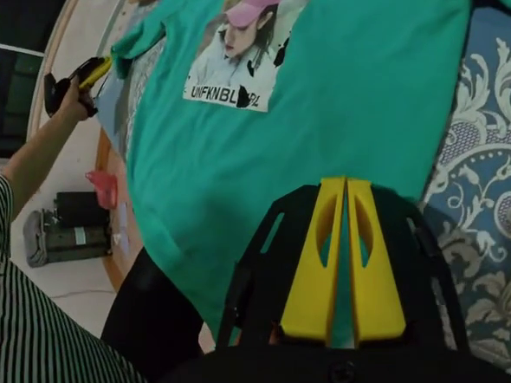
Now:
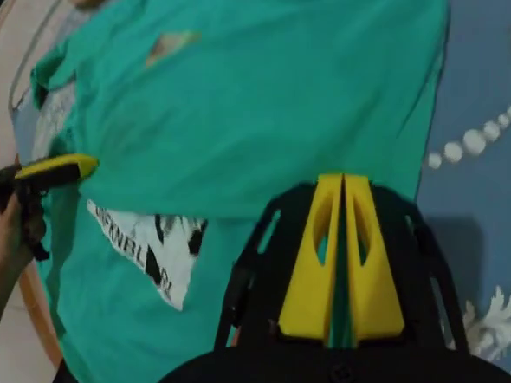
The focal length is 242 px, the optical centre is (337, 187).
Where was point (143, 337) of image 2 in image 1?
[228, 167]
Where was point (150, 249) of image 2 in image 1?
[243, 87]
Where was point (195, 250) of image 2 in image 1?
[281, 66]
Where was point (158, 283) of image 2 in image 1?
[248, 108]
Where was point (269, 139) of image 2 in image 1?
out of view
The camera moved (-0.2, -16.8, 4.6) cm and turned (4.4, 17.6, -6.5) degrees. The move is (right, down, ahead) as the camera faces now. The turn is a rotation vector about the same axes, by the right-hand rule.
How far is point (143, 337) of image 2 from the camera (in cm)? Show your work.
Same point in image 1: (228, 167)
Lens distortion: too large to triangulate
Estimated depth ≈ 16.3 cm
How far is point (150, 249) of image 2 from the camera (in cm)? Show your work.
Same point in image 1: (243, 87)
Lens distortion: too large to triangulate
Estimated depth ≈ 17.5 cm
